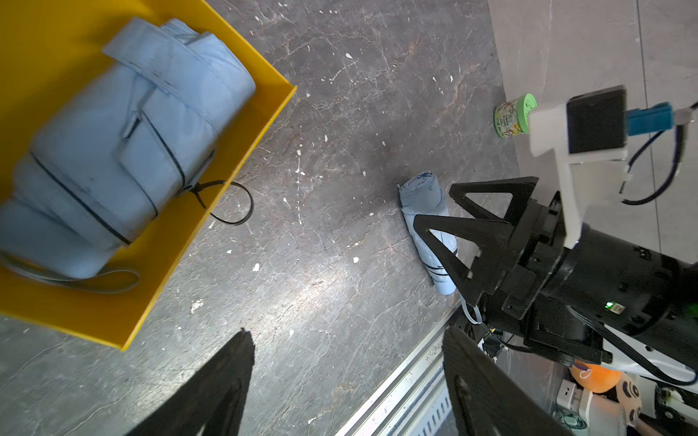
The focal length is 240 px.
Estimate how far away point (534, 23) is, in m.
0.498
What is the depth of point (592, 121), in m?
0.135
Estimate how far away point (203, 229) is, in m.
0.204
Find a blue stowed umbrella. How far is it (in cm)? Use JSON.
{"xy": [124, 143], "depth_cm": 14.1}
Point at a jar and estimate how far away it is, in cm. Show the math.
Pixel: (513, 117)
Edges: (512, 100), (520, 133)
Apparent size = √((520 - 512)² + (133 - 100)²) = 34 px
Actual size ≈ 6.0 cm
Distance from the camera = focal length · actual size / apparent size = 240 · 6.0 / 34 = 42.4 cm
